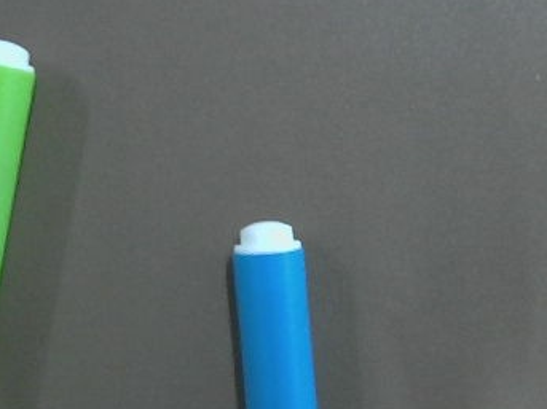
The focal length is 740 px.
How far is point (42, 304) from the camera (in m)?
0.174
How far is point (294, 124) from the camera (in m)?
0.174
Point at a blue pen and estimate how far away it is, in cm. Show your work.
Pixel: (278, 374)
Edges: (242, 372), (313, 366)
Apparent span = sqrt((313 - 242)^2 + (372 - 366)^2) = 71 px
Actual span ≈ 1.6 cm
Depth = focal length * actual span / apparent span = 740 * 1.6 / 71 = 16.7 cm
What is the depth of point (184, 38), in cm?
17.7
